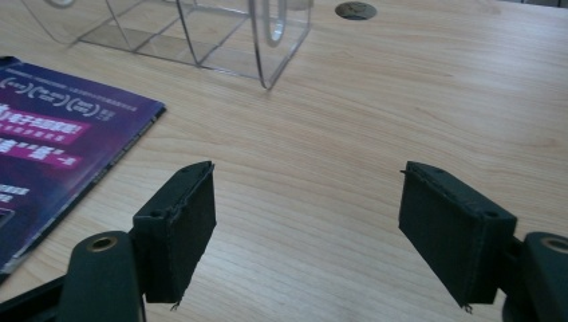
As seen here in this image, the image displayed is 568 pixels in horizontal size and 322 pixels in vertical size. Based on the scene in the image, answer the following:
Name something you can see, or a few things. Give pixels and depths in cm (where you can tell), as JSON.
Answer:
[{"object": "rack", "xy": [194, 34], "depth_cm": 32.1}, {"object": "magazine", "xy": [54, 141], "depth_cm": 21.4}, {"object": "small round metal grommet", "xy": [357, 8]}]

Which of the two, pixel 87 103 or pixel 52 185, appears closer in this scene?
pixel 52 185

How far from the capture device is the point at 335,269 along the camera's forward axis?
0.16 metres

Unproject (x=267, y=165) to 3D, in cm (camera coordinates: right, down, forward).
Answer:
(-1.1, 0.3, 20.3)

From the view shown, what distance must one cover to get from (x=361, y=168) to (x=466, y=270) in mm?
130

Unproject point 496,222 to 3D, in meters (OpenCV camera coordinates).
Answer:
(0.048, 0.014, 0.065)

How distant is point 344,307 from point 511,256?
0.10 meters

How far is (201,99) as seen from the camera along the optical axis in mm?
249

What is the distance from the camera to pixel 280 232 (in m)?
0.17

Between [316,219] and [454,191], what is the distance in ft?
0.35

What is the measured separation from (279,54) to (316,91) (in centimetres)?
6.9

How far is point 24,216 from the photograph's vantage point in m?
0.18

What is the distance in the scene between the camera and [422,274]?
154 millimetres

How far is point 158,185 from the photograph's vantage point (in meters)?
0.20

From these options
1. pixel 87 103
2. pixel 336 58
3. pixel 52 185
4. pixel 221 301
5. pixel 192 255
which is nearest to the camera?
pixel 192 255

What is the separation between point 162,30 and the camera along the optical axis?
0.33 metres

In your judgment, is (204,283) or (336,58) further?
(336,58)

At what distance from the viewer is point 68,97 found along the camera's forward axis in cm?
24.4
